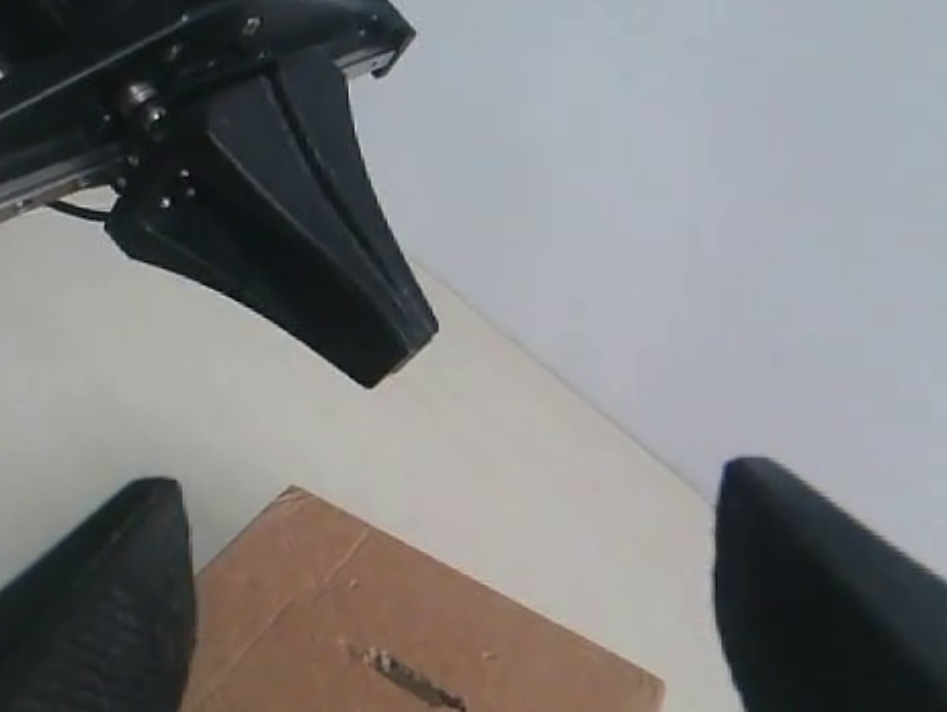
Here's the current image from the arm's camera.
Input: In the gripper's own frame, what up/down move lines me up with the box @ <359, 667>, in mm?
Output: down by 228 millimetres
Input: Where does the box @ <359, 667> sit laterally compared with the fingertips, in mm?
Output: left by 30 millimetres
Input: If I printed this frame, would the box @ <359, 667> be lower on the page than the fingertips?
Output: yes
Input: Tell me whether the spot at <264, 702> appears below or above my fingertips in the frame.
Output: below
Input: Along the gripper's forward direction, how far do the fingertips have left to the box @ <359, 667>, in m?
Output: 0.231 metres
